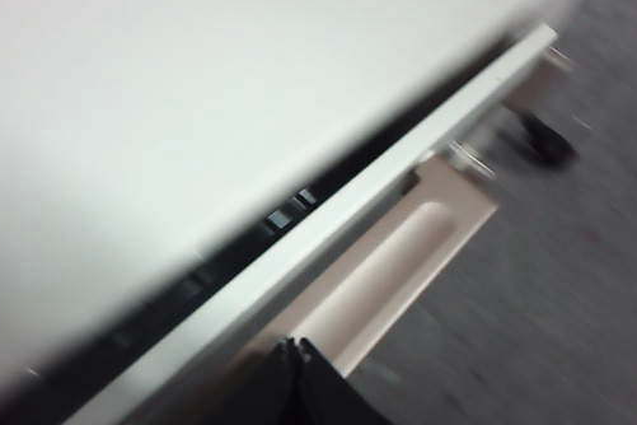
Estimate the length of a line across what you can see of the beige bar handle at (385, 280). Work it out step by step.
Physical size ≈ 2.2 cm
Opposite edges: (351, 247), (410, 303)
Apparent size = √((410 − 351)² + (303 − 247)²) = 81 px
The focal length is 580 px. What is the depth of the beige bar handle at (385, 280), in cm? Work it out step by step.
Distance = focal length × physical size ÷ apparent size = 580 × 2.2 ÷ 81 = 15.8 cm
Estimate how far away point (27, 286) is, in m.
0.127
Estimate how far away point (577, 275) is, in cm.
41.0
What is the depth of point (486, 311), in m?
0.383
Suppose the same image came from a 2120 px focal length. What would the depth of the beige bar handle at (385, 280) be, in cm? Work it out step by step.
Distance = focal length × physical size ÷ apparent size = 2120 × 2.2 ÷ 81 = 57.6 cm
